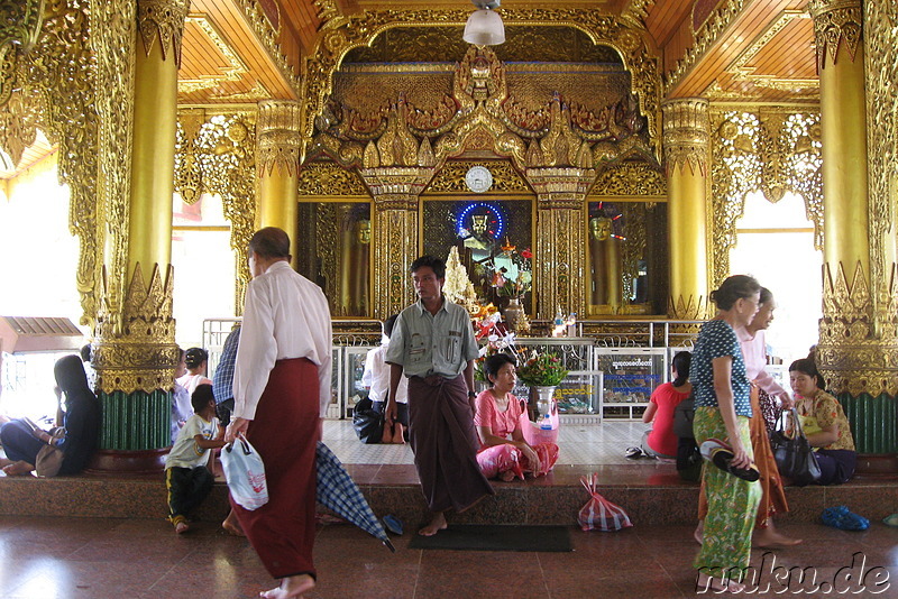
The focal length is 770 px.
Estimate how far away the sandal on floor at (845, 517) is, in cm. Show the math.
Edges: (821, 513), (870, 525)
Real span ≈ 27.6 cm
Apparent span = √((870 - 821)² + (525 - 513)²) = 50 px
Depth = focal length · real span / apparent span = 770 · 27.6 / 50 = 425.0 cm
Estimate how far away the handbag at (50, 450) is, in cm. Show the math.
Edges: (58, 430), (52, 477)
Real span ≈ 28.5 cm
Apparent span = √((58 - 52)² + (477 - 430)²) = 47 px
Depth = focal length · real span / apparent span = 770 · 28.5 / 47 = 466.9 cm
